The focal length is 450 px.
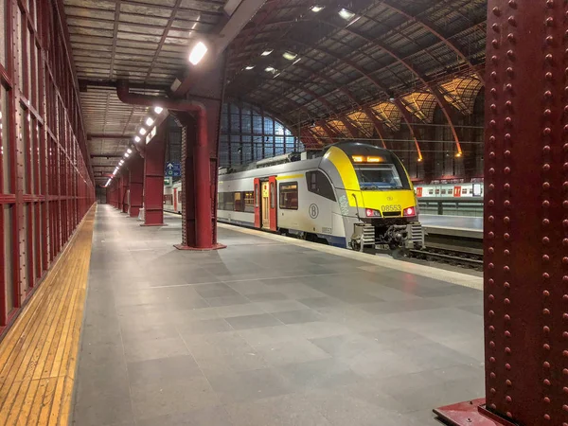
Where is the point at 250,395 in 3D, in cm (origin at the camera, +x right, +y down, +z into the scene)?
(-25, 133, 326)

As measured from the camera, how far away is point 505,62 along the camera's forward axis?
2.40 metres

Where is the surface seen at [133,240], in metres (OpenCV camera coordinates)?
(-4.69, 0.87, 13.88)

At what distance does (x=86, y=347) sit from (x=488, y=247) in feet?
12.0

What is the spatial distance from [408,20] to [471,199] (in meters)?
15.4

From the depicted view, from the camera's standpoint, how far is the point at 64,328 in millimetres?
4652

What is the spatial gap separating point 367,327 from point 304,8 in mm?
29639

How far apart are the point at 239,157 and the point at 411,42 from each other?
27263 millimetres

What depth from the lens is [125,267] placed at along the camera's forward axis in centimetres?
894

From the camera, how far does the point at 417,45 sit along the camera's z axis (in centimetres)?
3338

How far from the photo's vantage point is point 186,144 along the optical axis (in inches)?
473

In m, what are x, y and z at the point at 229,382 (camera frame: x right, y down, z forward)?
(-0.42, 1.32, 3.48)

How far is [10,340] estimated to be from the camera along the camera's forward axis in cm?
407

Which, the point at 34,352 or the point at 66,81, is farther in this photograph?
the point at 66,81

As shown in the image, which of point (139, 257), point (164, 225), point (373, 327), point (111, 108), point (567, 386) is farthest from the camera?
point (164, 225)

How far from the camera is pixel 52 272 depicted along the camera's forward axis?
25.3ft

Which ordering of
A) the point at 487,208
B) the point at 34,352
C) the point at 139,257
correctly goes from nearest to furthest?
the point at 487,208 → the point at 34,352 → the point at 139,257

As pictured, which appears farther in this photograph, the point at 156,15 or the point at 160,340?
the point at 156,15

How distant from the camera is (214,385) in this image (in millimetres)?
3418

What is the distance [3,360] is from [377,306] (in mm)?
4042

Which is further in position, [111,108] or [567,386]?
[111,108]

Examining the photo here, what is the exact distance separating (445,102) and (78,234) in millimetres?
29386

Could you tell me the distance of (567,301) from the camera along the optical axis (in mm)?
2129
